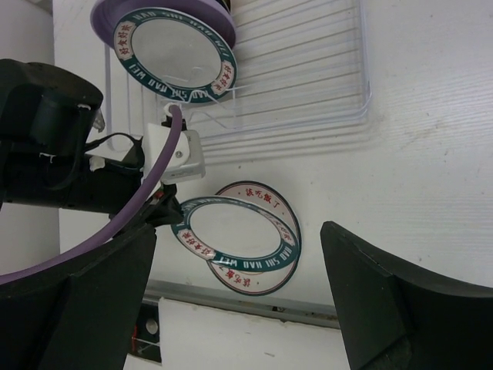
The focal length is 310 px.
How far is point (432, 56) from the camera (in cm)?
36.7
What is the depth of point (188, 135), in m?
0.274
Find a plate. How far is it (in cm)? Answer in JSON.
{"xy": [168, 49], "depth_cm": 43.5}
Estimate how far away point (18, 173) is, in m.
0.237
